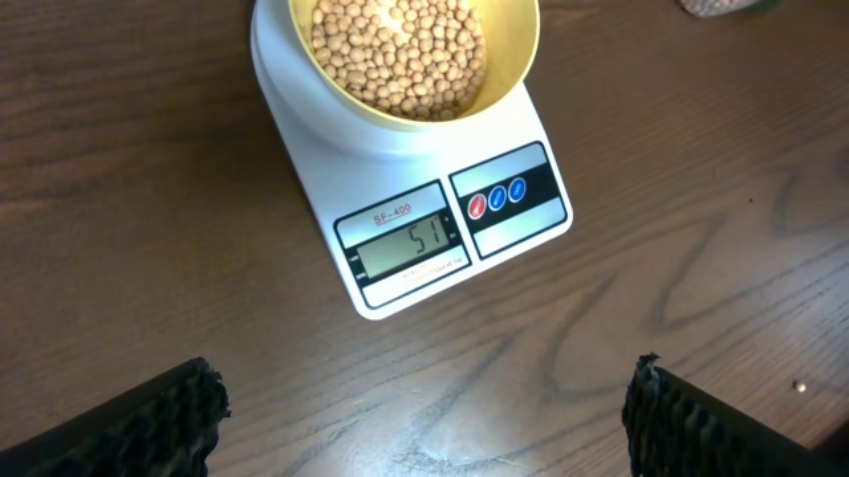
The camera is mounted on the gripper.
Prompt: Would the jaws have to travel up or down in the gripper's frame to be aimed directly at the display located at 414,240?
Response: down

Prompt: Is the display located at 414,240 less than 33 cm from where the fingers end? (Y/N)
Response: Y

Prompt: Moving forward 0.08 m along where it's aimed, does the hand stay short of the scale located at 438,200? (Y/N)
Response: Y

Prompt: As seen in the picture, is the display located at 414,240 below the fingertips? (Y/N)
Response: N

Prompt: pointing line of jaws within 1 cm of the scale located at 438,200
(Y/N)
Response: N

